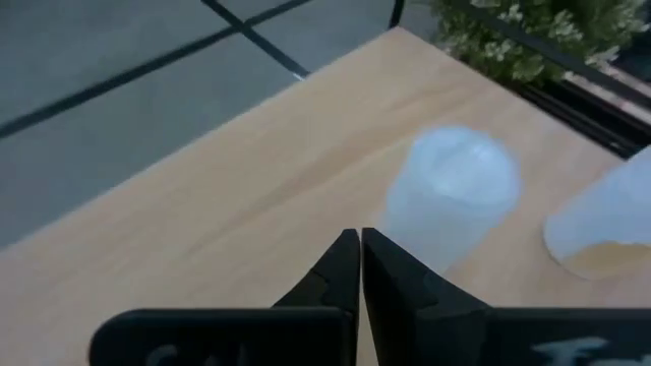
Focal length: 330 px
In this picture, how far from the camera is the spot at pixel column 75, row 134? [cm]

127.6 cm.

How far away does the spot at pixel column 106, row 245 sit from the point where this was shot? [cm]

12.6 cm.

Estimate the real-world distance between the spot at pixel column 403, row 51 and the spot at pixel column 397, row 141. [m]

0.078 m.

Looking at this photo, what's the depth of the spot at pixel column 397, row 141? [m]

0.168 m.

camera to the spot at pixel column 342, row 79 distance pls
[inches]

7.5 in.

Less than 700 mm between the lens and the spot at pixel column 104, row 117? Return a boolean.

False

